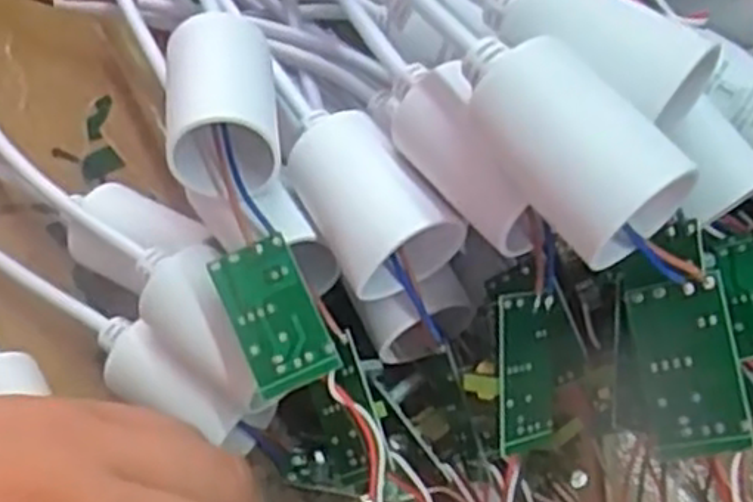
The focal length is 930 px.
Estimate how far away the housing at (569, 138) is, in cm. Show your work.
Opposite edges: (487, 61), (658, 231)
Physical span ≈ 5.0 cm
Span in the image = √((658 - 487)² + (231 - 61)²) = 241 px
Depth = focal length · physical span / span in the image = 930 · 5.0 / 241 = 19.3 cm
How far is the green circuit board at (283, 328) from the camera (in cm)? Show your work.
Opposite edges: (241, 248), (303, 387)
Physical span ≈ 3.7 cm
Span in the image = √((303 - 241)² + (387 - 248)²) = 152 px
Depth = focal length · physical span / span in the image = 930 · 3.7 / 152 = 22.6 cm
